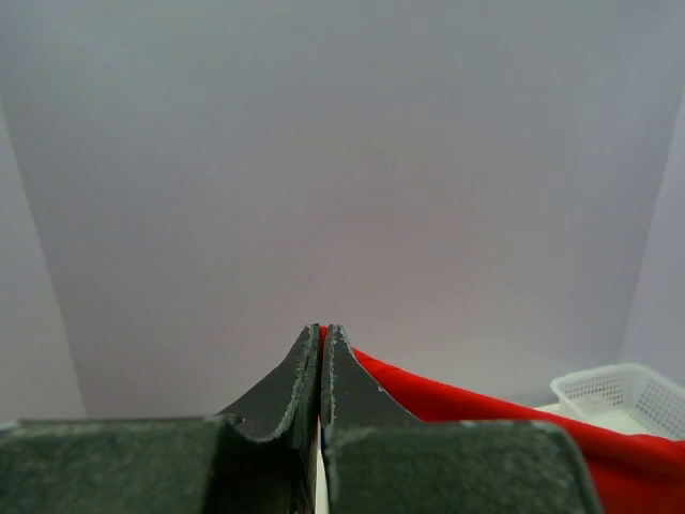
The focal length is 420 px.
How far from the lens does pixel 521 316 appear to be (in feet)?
3.003

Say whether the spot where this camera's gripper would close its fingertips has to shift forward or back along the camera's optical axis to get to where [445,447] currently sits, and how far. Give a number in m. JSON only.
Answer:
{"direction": "back", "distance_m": 0.116}

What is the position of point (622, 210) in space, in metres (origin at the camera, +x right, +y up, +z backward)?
(0.583, 0.107, -0.882)

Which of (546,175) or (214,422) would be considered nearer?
(214,422)

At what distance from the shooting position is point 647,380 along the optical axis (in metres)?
0.942

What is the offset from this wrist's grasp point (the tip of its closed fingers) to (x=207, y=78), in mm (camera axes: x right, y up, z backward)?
(-203, 294, -466)

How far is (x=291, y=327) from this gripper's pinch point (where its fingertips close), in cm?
65.8

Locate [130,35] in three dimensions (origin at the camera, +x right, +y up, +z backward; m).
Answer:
(-0.305, 0.312, -0.574)

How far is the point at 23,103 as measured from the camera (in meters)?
0.574

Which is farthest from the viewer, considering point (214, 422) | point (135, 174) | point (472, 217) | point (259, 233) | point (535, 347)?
point (535, 347)

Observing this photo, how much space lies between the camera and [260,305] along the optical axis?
2.494 ft

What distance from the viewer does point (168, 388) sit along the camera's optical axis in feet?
2.539

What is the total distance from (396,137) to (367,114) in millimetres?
65

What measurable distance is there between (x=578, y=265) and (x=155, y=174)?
854 mm

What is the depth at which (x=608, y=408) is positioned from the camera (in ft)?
3.162

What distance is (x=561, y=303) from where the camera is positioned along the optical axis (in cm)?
93.1

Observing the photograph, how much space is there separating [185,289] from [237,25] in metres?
0.426

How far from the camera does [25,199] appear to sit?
0.611 metres

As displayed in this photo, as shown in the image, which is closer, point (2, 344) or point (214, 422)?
point (214, 422)

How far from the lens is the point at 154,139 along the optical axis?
627 mm

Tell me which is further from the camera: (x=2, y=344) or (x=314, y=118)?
(x=314, y=118)

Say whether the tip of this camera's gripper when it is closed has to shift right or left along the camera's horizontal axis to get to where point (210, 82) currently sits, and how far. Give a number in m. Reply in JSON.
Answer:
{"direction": "left", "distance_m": 0.199}

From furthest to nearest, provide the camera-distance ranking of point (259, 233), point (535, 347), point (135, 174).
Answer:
point (535, 347), point (259, 233), point (135, 174)

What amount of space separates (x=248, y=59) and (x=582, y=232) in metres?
0.735

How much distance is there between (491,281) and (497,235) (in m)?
0.100

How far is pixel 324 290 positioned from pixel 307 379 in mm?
687

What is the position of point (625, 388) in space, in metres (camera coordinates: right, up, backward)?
(0.648, -0.299, -0.967)
